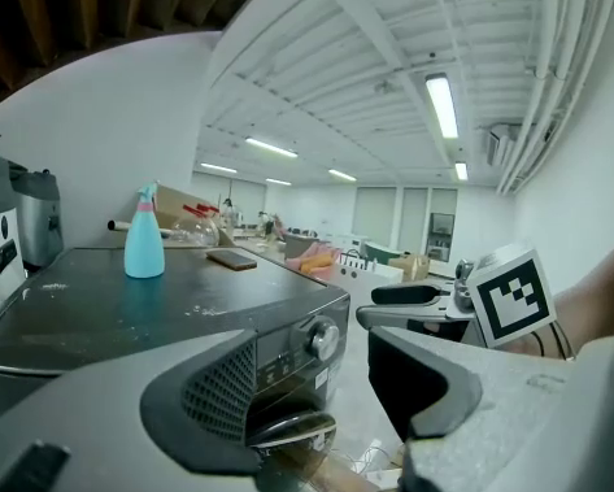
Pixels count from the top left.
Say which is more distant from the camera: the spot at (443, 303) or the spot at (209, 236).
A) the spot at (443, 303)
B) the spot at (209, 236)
B) the spot at (209, 236)
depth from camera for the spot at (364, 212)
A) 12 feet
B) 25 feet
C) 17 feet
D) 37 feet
C) 17 feet
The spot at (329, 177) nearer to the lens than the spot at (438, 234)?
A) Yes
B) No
B) No
